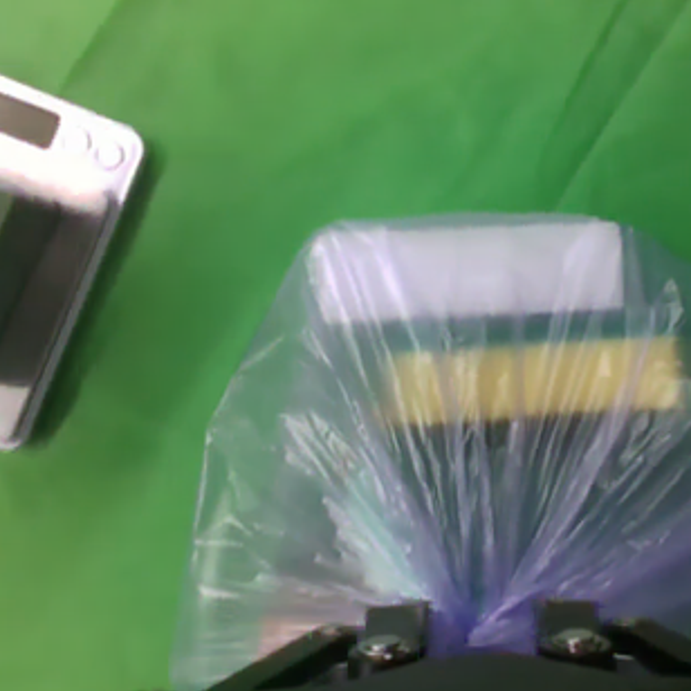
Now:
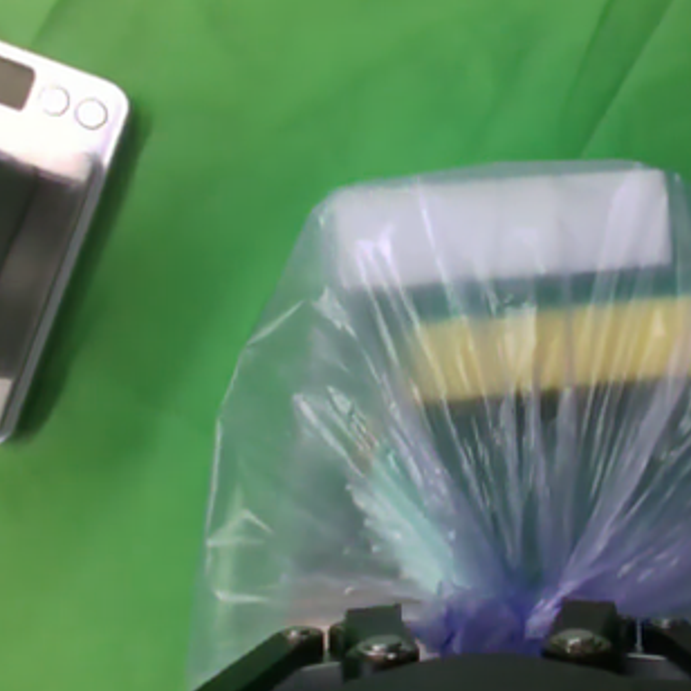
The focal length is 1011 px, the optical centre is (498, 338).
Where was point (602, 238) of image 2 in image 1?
[557, 285]
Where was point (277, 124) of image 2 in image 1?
[277, 166]
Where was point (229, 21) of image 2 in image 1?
[238, 72]
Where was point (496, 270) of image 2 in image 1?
[455, 312]
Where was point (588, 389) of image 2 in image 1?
[537, 421]
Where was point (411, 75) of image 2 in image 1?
[401, 125]
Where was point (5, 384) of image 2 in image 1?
[22, 394]
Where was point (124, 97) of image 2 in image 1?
[140, 141]
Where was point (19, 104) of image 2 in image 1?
[45, 144]
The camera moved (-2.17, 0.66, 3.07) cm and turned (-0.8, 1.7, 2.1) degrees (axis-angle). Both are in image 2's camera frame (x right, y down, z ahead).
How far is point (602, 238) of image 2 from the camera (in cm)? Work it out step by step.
In image 1: (557, 285)
Lens distortion: small
Without the rotation = (557, 285) rotated by (0.8, -1.7, -2.1) degrees = (525, 269)
Disparity in x = 525 - 602 = -77 px
Pixels from centre = 525 - 498 = 27 px
Depth = (focal length * move right - pixels from centre * move ahead) / disparity = (1011 * (-2.17) - 27 * 3.07) / (-77) = (-2193.87 - 82.89) / (-77) = -2276.76 / (-77) = 29.6 cm
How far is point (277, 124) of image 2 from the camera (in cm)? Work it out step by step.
In image 1: (277, 166)
Lens distortion: small
Without the rotation = (277, 166) rotated by (0.8, -1.7, -2.1) degrees = (238, 159)
Disparity in x = 238 - 277 = -39 px
Pixels from centre = 238 - 498 = -260 px
Depth = (focal length * move right - pixels from centre * move ahead) / disparity = (1011 * (-2.17) - (-260) * 3.07) / (-39) = (-2193.87 - (-798.2)) / (-39) = -1395.67 / (-39) = 35.8 cm
